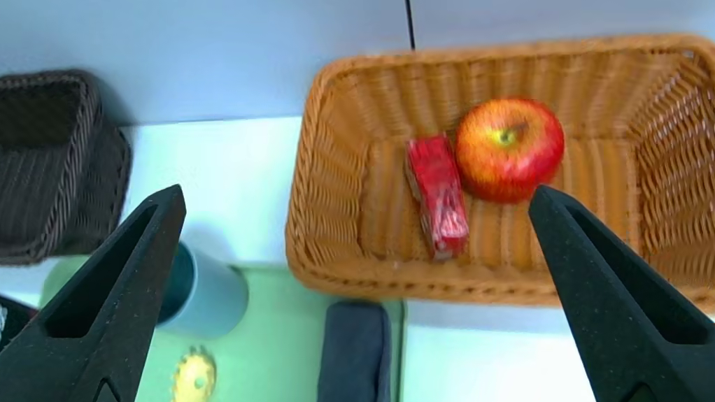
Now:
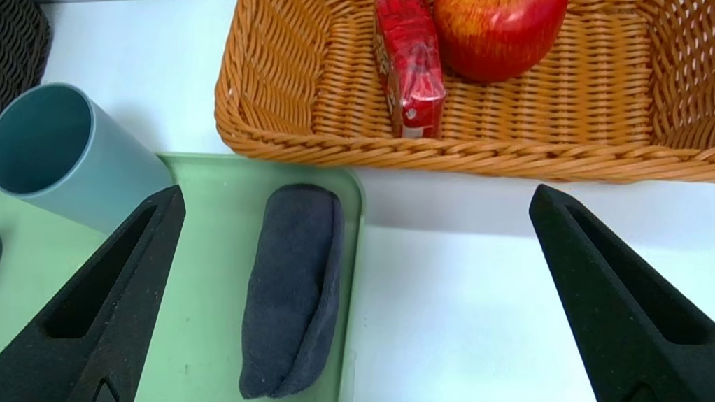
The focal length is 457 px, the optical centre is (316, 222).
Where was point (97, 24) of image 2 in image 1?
[169, 144]
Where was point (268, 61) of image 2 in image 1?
[323, 198]
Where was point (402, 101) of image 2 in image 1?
[434, 234]
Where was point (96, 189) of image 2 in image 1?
[197, 317]
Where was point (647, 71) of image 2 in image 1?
[638, 190]
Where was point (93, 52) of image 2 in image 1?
[168, 170]
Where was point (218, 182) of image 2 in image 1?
[282, 288]
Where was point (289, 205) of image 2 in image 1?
[346, 321]
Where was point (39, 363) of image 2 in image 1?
on the gripper
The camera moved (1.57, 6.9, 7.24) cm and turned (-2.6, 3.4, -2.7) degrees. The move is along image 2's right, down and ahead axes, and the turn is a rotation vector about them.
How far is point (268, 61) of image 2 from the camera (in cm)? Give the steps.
Same point in image 1: (323, 198)
Lens distortion: small
Corrected for the turn = (323, 198) rotated by (2.6, -3.4, 2.7) degrees = (297, 177)
Parallax in y = 177 - 61 = 116 px
Pixels from centre = 177 - 222 = -45 px
Depth = (focal length * move down - pixels from centre * move ahead) / parallax = (457 * 6.9 - (-45) * 7.24) / 116 = (3153.3 - (-325.8)) / 116 = 3479.1 / 116 = 30.0 cm
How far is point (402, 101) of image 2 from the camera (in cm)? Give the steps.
Same point in image 1: (434, 234)
Lens distortion: small
Corrected for the turn = (434, 234) rotated by (2.6, -3.4, 2.7) degrees = (405, 218)
Parallax in y = 218 - 101 = 117 px
Pixels from centre = 218 - 222 = -4 px
Depth = (focal length * move down - pixels from centre * move ahead) / parallax = (457 * 6.9 - (-4) * 7.24) / 117 = (3153.3 - (-28.96)) / 117 = 3182.26 / 117 = 27.2 cm
